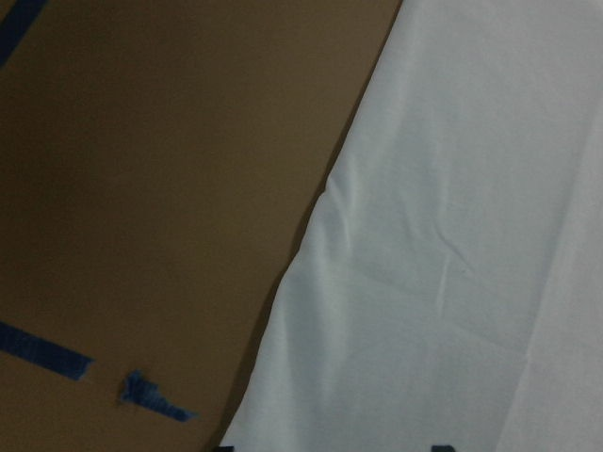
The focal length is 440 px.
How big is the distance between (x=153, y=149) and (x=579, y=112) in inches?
9.80

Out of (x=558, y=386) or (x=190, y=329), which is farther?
(x=558, y=386)

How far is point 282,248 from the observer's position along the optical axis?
211 mm

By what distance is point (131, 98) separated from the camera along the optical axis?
0.654 ft

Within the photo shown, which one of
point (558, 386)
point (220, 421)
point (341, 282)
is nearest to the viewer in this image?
point (220, 421)

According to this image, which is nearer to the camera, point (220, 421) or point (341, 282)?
point (220, 421)

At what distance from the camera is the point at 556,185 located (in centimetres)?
25.6

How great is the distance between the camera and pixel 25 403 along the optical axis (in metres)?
0.177

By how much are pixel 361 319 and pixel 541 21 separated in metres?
0.213

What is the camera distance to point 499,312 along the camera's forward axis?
0.783 feet

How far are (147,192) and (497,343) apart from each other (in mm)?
195

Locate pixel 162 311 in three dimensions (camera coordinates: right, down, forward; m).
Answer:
(-0.062, 0.037, 0.194)

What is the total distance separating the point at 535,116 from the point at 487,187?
0.186ft

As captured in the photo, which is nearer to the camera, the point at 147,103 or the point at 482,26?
the point at 147,103

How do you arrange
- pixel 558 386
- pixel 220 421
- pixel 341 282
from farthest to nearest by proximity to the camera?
pixel 558 386 > pixel 341 282 > pixel 220 421

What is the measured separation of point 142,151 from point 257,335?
0.099 meters

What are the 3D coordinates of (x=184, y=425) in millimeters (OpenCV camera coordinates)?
(-52, 86, 192)

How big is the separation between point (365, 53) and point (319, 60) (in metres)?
0.026

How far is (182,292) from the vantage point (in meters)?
0.197

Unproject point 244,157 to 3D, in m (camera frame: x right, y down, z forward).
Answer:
(-0.028, -0.034, 0.210)

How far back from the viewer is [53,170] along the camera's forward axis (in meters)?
0.188

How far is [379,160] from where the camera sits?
228 millimetres

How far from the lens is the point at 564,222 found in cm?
25.5
